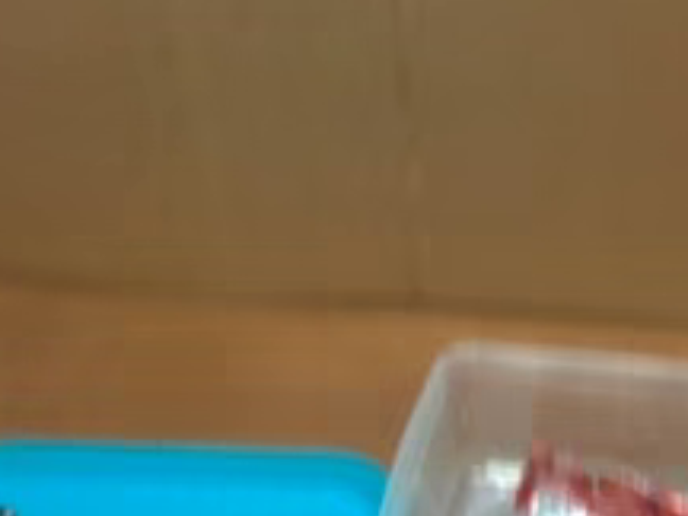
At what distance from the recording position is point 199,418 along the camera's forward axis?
2.367 feet

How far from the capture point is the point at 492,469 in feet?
2.087

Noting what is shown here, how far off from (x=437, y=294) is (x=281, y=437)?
158 mm

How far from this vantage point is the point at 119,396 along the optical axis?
748mm

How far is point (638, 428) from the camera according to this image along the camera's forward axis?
23.56 inches

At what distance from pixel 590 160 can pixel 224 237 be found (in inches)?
10.97

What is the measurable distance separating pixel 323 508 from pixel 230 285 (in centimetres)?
22.4

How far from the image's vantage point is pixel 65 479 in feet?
2.278

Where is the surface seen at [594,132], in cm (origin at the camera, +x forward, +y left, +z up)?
(64.7, -16.1, 8.1)

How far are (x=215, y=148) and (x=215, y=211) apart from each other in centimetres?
5.6

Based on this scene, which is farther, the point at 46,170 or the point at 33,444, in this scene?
the point at 46,170

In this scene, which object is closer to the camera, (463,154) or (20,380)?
(463,154)

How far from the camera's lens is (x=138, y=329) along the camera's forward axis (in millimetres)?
804

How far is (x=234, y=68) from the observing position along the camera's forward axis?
0.689 metres

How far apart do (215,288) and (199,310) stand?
2.1 cm

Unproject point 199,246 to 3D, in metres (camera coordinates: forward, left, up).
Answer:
(0.797, 0.103, 0.009)

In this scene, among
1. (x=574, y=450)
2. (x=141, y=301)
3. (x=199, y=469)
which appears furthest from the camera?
(x=141, y=301)

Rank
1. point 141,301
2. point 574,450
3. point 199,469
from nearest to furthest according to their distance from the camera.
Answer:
point 574,450
point 199,469
point 141,301

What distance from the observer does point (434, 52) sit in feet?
2.103

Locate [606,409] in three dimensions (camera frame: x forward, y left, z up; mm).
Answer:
(593, -154, -88)

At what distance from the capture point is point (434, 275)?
2.491 ft

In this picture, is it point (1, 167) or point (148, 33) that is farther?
point (1, 167)

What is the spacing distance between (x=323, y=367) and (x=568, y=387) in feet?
0.694
